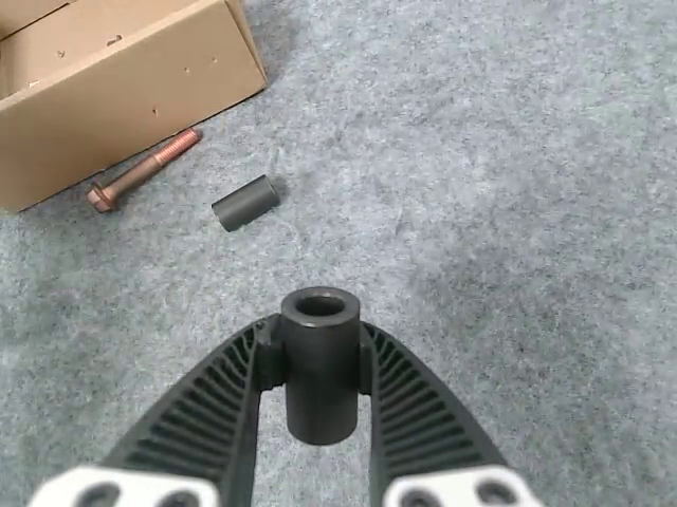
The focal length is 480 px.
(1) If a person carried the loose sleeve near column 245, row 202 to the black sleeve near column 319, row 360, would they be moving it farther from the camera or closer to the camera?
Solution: closer
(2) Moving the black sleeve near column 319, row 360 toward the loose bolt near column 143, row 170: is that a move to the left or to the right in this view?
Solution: left
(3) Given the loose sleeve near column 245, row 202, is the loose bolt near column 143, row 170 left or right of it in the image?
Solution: left
